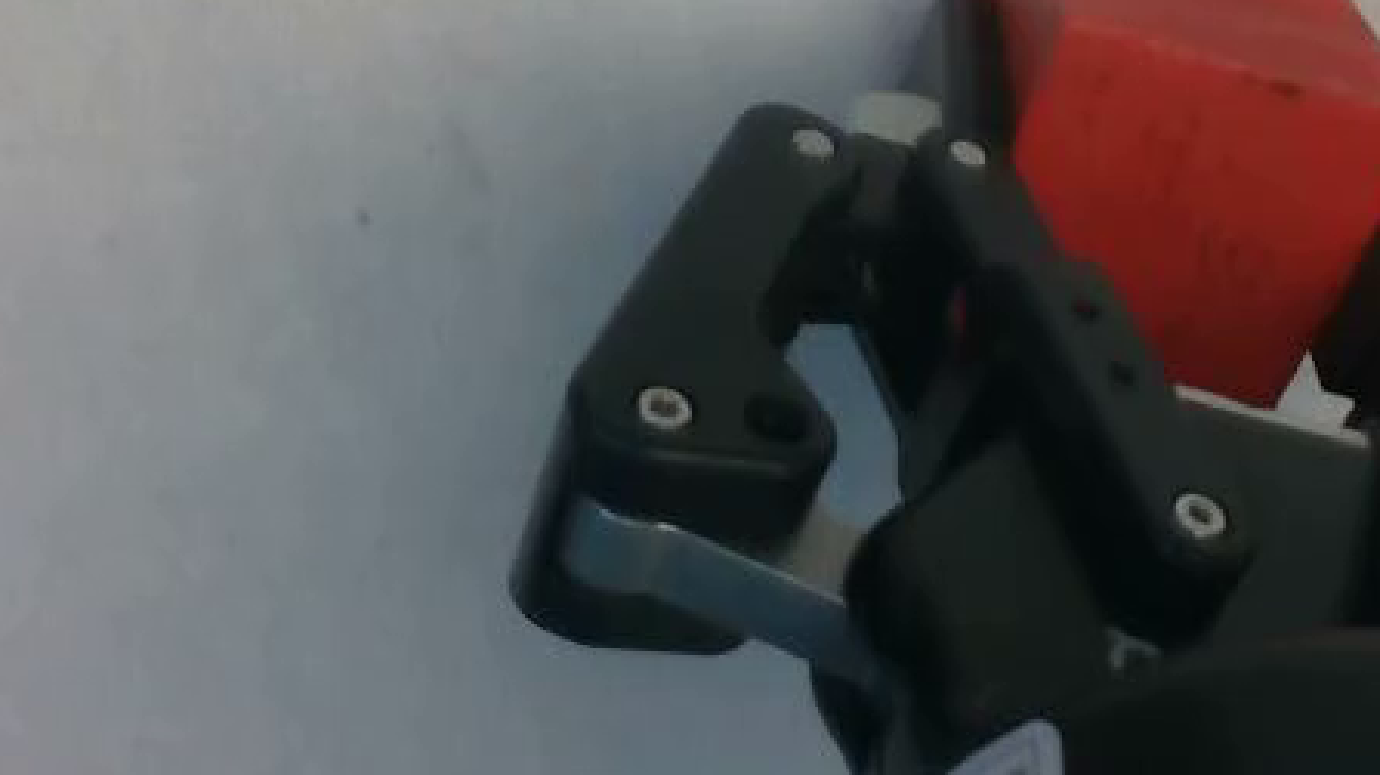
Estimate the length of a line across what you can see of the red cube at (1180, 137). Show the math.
True size ≈ 4.9 cm
Endpoints: (1004, 49), (1371, 233)
Size in pixels = sqrt((1371 - 1004)^2 + (233 - 49)^2) = 411 px
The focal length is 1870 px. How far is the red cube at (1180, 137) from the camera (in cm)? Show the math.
Depth = focal length * true size / size in pixels = 1870 * 4.9 / 411 = 22.3 cm
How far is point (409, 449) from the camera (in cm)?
28.9
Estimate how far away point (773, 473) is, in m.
0.152
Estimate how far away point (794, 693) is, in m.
0.336
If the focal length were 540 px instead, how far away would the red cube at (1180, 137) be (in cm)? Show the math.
Depth = focal length * true size / size in pixels = 540 * 4.9 / 411 = 6.4 cm
